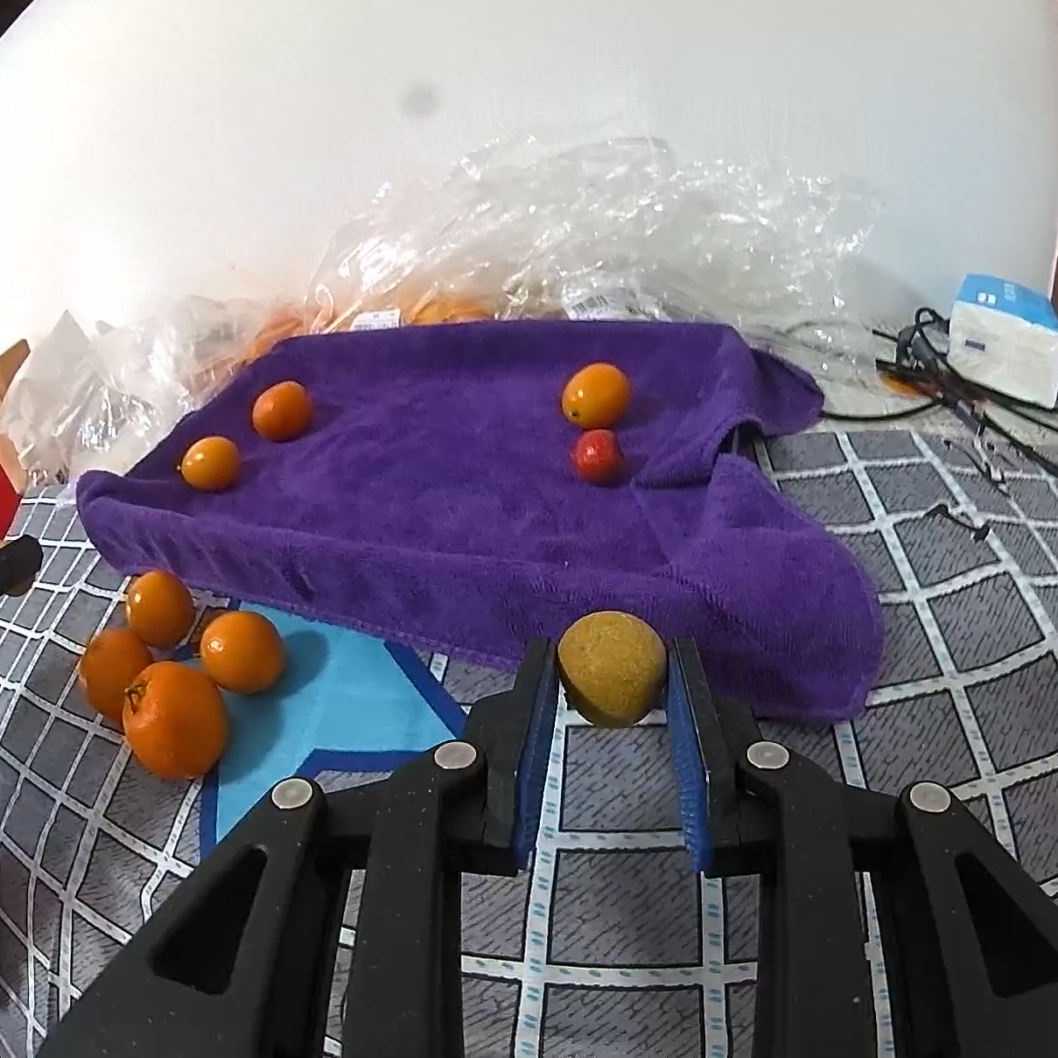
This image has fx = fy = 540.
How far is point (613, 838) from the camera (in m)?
0.12
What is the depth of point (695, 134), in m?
0.36
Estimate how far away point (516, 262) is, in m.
0.38
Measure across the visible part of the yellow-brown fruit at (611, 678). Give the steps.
True size ≈ 2.5 cm
Edge pixels: (611, 611), (611, 727)
Apparent size = 727 − 611 = 116 px
